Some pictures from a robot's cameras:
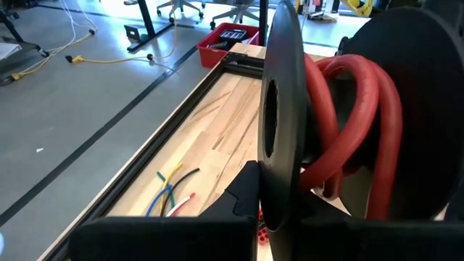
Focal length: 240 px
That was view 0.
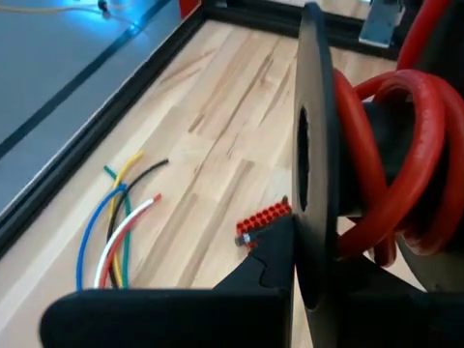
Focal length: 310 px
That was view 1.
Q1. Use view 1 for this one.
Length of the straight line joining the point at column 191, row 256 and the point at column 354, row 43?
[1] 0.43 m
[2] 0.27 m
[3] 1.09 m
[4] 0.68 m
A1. [1]

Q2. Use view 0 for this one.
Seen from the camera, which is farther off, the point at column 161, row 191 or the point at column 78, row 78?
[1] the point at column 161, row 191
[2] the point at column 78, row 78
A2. [2]

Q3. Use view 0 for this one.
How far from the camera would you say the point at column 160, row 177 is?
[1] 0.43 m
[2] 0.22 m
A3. [1]

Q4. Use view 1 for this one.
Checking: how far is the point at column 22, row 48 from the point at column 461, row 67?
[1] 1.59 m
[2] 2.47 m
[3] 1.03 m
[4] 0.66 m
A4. [2]

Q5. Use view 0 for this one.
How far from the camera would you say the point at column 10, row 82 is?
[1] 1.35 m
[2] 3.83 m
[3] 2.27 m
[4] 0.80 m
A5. [3]

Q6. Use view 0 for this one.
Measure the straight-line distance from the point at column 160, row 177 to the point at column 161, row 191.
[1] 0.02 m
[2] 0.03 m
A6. [2]

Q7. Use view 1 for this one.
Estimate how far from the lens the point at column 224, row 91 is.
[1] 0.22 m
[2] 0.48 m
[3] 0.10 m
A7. [2]

